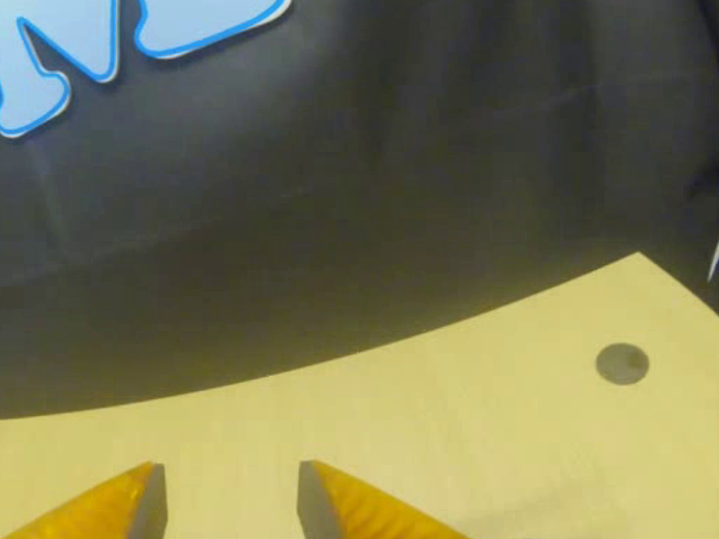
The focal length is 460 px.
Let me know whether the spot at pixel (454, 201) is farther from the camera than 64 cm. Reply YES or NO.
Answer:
NO.
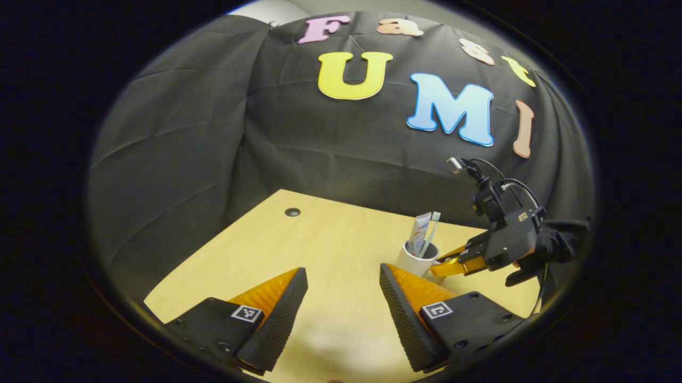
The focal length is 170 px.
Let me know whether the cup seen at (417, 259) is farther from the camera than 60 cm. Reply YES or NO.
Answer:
NO.
